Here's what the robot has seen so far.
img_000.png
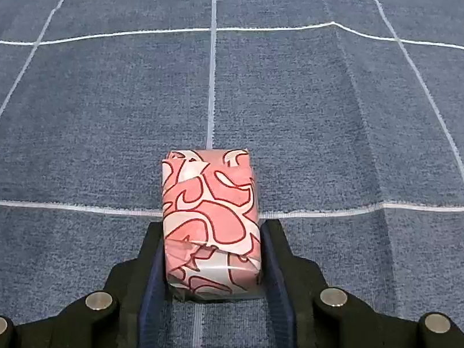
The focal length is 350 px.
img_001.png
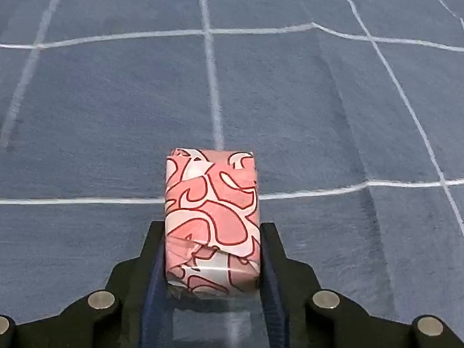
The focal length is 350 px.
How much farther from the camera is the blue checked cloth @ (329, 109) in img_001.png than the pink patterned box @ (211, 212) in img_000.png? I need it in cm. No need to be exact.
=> 8 centimetres
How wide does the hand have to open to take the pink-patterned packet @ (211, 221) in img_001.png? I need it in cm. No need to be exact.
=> 3 centimetres
